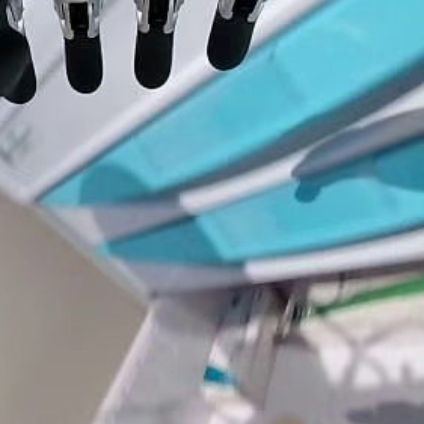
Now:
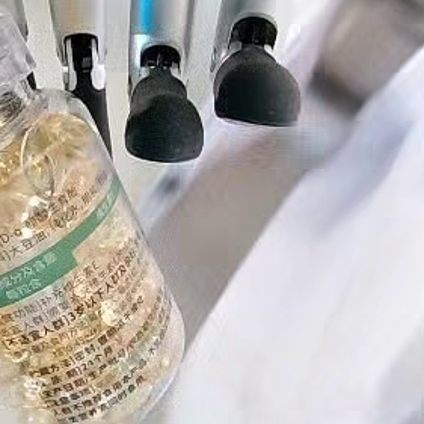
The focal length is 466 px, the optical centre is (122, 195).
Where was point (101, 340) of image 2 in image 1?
out of view
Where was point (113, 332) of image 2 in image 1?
out of view
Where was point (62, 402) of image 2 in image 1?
out of view
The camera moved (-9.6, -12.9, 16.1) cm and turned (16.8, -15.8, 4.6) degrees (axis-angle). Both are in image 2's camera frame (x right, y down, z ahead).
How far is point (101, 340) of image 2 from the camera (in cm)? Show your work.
Same point in image 1: out of view, so can't triangulate
Estimated depth ≈ 10.1 cm
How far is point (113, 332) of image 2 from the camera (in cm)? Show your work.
Same point in image 1: out of view, so can't triangulate
Estimated depth ≈ 10.2 cm
